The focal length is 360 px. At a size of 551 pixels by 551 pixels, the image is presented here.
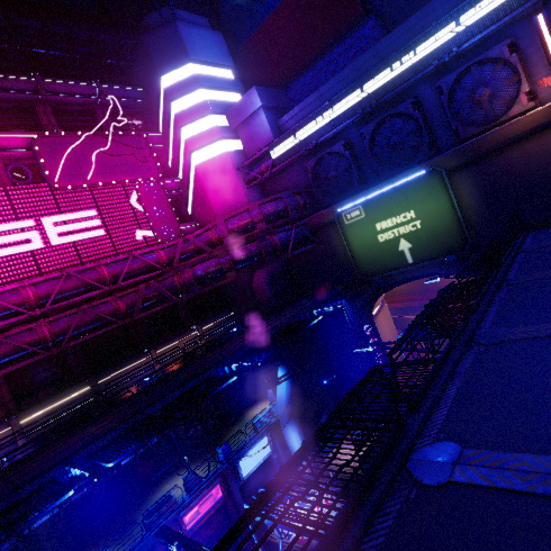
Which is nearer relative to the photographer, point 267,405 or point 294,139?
point 294,139

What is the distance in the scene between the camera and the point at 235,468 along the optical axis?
25.3 m

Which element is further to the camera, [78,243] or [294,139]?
[294,139]

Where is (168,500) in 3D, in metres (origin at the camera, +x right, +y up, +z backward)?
(-6.60, -13.80, -21.23)

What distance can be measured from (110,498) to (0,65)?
3871 cm

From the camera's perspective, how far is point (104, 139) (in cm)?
2898

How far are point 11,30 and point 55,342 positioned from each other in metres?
31.0

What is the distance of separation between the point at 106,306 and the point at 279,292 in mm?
12973

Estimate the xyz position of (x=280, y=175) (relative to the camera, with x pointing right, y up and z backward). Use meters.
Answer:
(0.34, 9.11, -33.44)

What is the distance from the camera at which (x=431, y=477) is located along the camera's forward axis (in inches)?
217

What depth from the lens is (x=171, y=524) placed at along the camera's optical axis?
2079 cm

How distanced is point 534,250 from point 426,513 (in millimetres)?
15460

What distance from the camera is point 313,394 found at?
30472 millimetres

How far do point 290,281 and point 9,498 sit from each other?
2439cm

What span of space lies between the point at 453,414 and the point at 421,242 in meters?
18.9

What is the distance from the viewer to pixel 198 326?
31798mm

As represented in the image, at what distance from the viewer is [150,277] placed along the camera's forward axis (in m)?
28.6

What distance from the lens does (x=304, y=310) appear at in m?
24.3

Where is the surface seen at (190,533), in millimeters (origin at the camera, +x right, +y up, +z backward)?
(-5246, -15843, -21374)

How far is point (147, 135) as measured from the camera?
33.3 m

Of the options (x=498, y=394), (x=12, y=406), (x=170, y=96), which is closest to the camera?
(x=498, y=394)

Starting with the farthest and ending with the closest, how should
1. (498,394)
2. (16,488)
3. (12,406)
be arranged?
(12,406), (16,488), (498,394)

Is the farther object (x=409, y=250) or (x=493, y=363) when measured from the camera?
(x=409, y=250)
